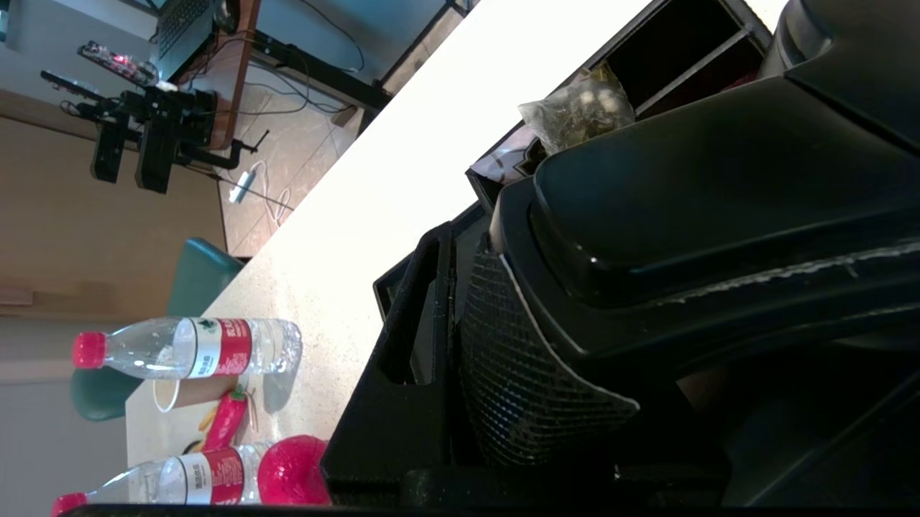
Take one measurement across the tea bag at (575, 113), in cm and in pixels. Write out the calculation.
Real size ≈ 4.9 cm
Edges: (533, 133), (624, 92)
Size in the image = √((624 - 533)² + (133 - 92)²) = 100 px
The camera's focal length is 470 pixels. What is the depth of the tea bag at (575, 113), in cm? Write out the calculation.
Distance from the camera = focal length × real size / size in the image = 470 × 4.9 / 100 = 23.0 cm
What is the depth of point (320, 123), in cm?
219.6
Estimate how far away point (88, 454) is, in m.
1.796
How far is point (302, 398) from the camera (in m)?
0.554
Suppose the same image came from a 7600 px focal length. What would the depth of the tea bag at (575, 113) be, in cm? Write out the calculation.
Distance from the camera = focal length × real size / size in the image = 7600 × 4.9 / 100 = 372.4 cm
